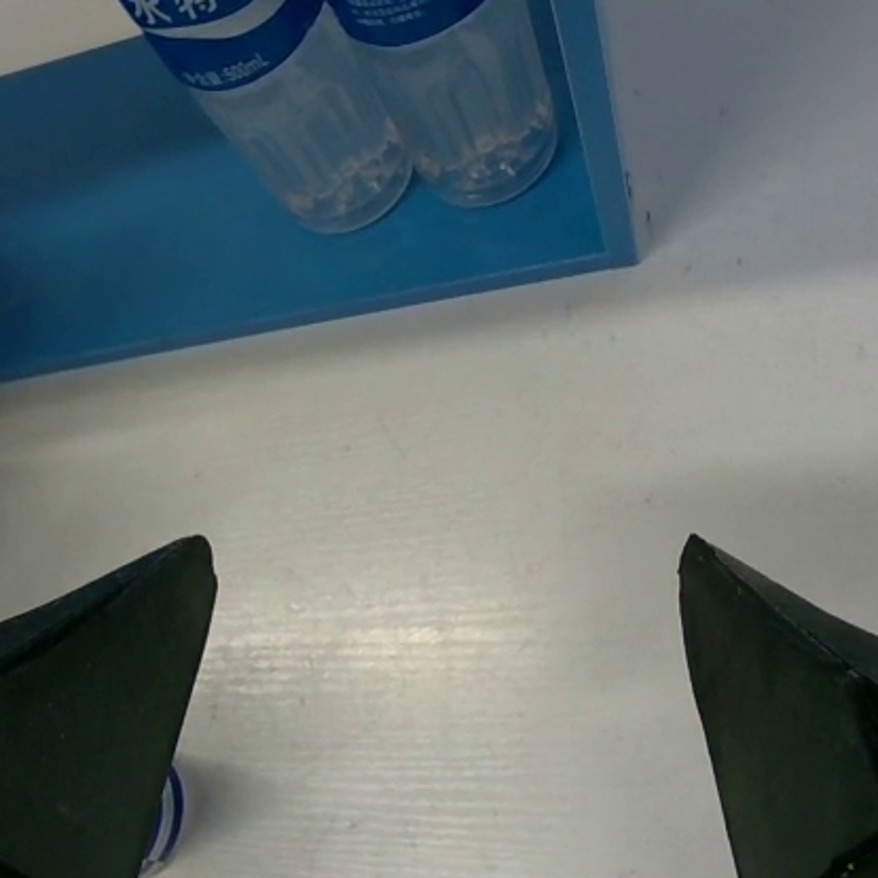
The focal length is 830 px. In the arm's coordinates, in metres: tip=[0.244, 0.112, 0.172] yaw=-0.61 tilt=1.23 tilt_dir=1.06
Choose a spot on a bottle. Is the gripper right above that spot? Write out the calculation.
Bottle: pixel (439, 24)
Where the gripper would land: (597, 658)
Error right in the image ≈ -0.024 m
Error up in the image ≈ 0.193 m
Image right, in the arm's axes = (cos(yaw), sin(yaw)) = (cos(-0.61), sin(-0.61)) = (0.820, -0.573)
Image up, in the arm's axes = (-sin(yaw), cos(yaw)) = (0.573, 0.820)
Move = error right × image right + error up × image up = -0.024 × (0.820, -0.573) + 0.193 × (0.573, 0.820) = (0.091, 0.172) m
Goal = tip + move = (0.244, 0.112) + (0.091, 0.172) = (0.335, 0.284) m
Length of the move = √(0.091² + 0.172²) = 0.195 m
Lined up (within 0.02 m)? 0.195 ≥ 0.02, so no
